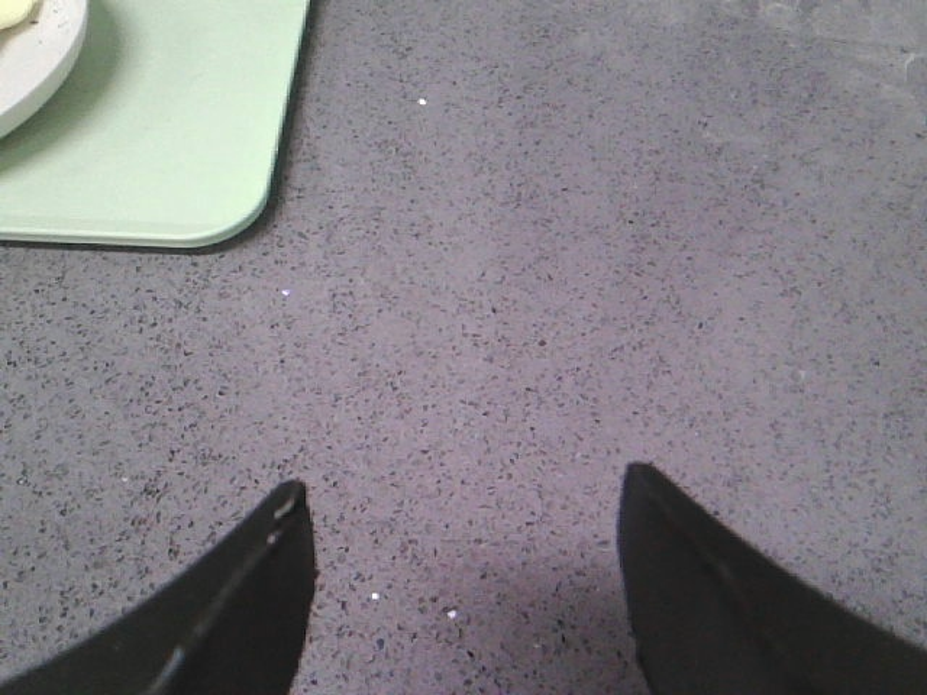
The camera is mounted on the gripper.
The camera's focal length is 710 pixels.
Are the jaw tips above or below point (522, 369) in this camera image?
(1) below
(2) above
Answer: 1
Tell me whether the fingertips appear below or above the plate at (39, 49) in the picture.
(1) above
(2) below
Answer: 2
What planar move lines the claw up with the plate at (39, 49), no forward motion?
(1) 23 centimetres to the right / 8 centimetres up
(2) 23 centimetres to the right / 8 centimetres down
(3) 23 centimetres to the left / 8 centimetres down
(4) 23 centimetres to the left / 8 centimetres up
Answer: 4
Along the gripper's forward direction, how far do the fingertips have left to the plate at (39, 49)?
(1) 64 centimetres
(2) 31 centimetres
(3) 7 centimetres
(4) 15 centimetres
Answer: 2
